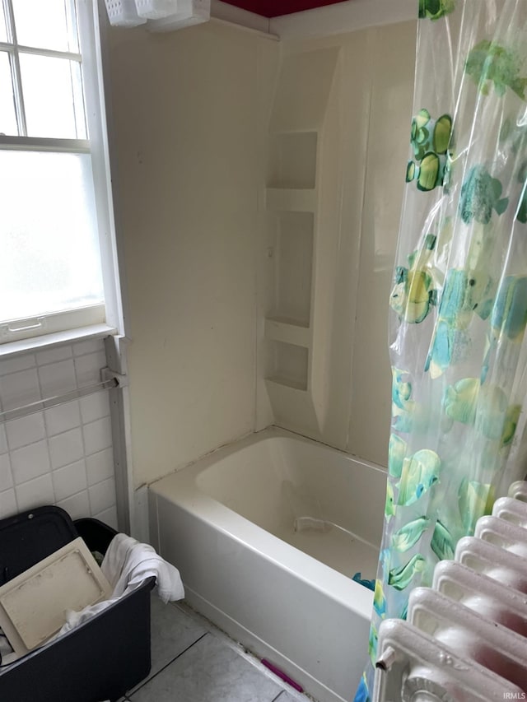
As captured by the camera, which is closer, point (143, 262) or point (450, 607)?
point (450, 607)

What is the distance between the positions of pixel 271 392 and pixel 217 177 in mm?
891

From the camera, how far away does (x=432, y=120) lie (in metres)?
1.01

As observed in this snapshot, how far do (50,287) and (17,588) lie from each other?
2.80ft

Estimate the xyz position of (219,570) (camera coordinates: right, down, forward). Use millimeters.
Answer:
(-140, 696, 1710)

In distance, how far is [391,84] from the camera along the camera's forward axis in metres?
1.69

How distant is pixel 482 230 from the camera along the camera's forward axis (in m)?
0.98

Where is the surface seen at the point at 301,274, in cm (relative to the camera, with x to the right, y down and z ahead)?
(15, -29, 205)

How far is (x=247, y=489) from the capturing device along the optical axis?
2.10 m

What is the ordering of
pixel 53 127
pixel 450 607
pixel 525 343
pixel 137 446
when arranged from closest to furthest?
pixel 450 607
pixel 525 343
pixel 53 127
pixel 137 446

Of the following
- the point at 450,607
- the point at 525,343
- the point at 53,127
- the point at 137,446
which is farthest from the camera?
the point at 137,446

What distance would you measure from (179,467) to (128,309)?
0.64m

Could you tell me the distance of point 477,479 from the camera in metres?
1.08

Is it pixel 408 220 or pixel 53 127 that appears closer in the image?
pixel 408 220

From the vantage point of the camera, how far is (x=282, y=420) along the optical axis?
2.29 meters

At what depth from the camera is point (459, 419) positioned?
1.08m

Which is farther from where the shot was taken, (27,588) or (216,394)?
(216,394)

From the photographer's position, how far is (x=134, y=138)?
1.56 metres

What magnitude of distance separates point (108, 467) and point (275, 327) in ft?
2.66

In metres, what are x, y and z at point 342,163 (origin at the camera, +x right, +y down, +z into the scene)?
(0.27, -0.65, 1.86)

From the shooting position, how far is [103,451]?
1764 millimetres

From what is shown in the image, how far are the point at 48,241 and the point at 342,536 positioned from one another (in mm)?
1486

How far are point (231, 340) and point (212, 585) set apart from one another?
0.85 metres
